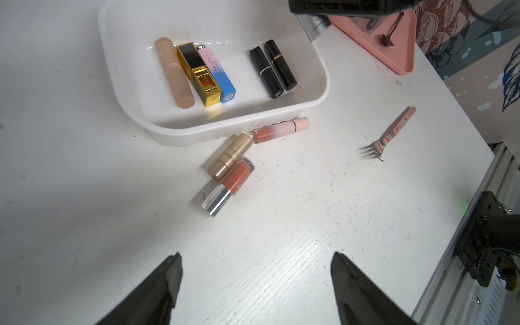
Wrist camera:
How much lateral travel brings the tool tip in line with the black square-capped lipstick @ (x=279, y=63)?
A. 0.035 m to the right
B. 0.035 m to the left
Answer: A
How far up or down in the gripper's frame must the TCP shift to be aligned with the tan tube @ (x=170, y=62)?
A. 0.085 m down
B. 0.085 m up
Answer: B
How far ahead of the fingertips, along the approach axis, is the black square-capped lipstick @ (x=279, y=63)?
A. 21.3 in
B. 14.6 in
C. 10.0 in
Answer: C
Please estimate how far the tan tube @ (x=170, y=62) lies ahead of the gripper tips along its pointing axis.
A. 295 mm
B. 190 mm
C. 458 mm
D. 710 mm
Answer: B
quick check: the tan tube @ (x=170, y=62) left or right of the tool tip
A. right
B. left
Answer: B
